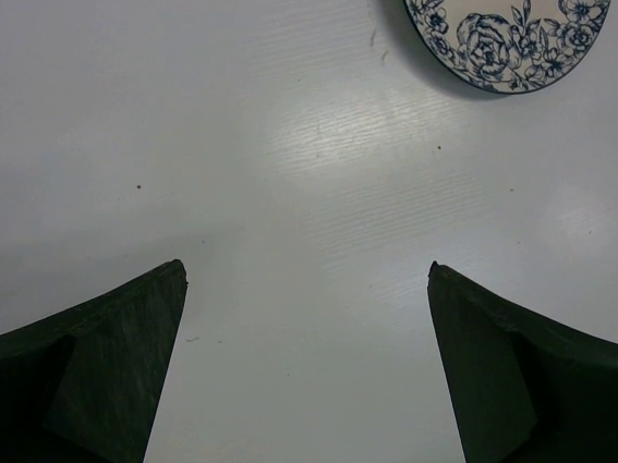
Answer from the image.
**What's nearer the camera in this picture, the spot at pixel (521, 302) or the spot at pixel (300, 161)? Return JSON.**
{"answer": "spot at pixel (300, 161)"}

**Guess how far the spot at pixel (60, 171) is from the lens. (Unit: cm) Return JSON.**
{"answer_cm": 30.5}

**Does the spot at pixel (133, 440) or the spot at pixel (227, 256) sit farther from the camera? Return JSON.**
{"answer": "spot at pixel (227, 256)"}

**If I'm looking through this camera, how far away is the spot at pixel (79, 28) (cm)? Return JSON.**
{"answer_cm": 29.3}

